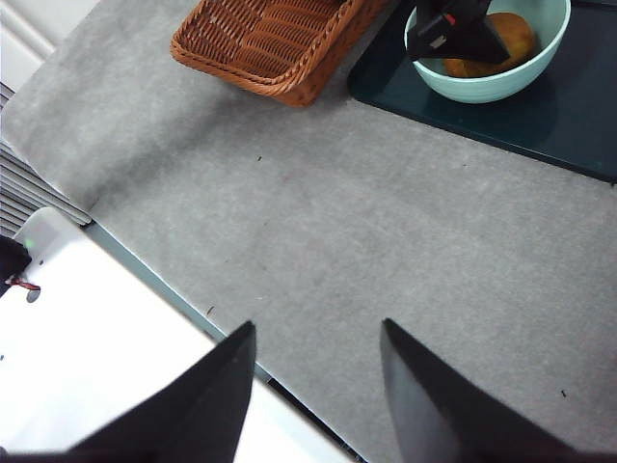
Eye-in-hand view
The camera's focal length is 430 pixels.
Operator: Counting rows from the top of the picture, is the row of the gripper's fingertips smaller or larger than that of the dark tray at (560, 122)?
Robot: larger
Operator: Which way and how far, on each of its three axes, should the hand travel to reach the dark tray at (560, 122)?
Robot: 187 mm right, 27 mm up and 238 mm forward
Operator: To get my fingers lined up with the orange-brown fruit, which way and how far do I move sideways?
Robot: 151 mm right
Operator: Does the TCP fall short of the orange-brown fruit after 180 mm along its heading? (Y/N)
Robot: Y
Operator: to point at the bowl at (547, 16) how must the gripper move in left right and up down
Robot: 177 mm right and 104 mm up
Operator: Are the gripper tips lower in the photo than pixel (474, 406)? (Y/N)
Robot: N
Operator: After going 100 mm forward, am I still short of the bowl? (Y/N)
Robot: Y
